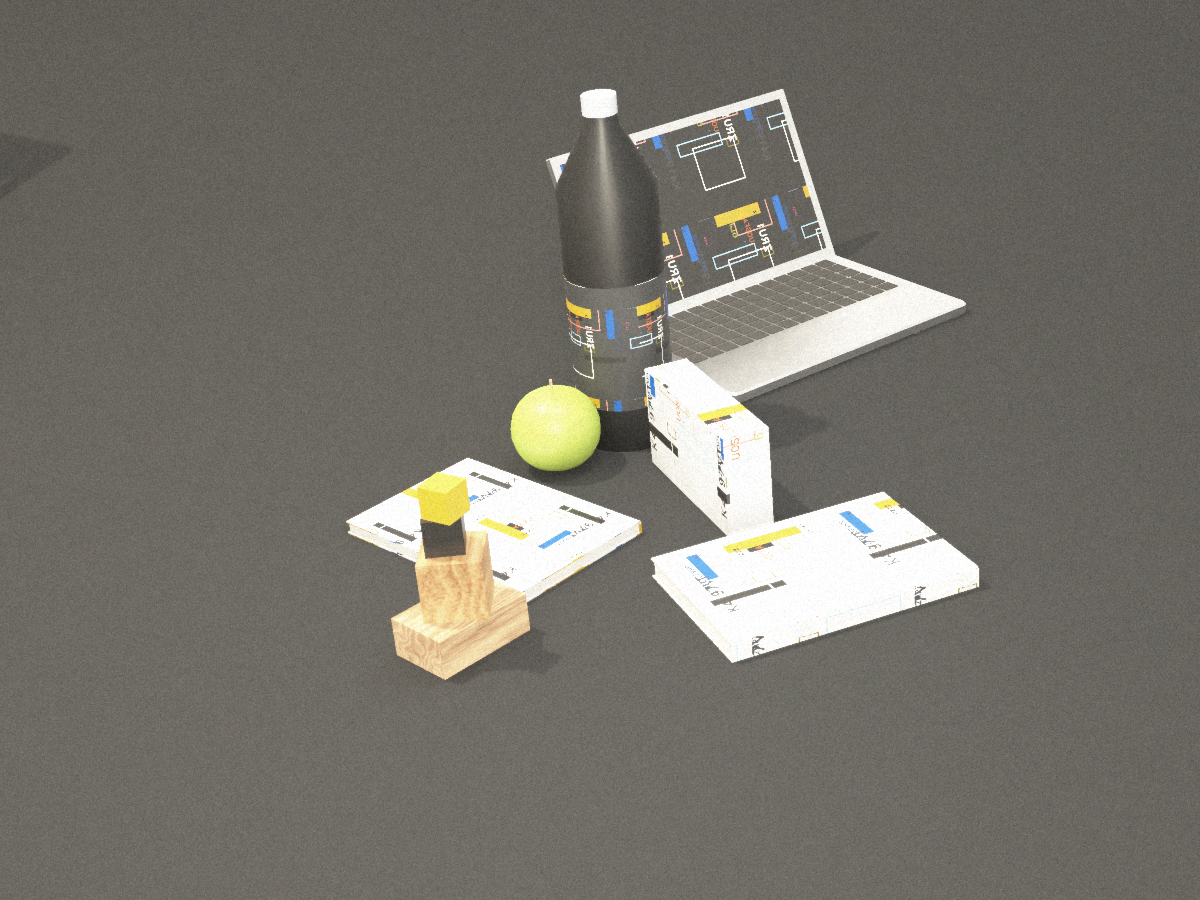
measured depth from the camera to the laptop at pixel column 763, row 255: 1.98 m.
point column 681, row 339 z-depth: 1.85 m.
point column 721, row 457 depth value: 1.49 m.
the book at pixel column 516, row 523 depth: 1.54 m.
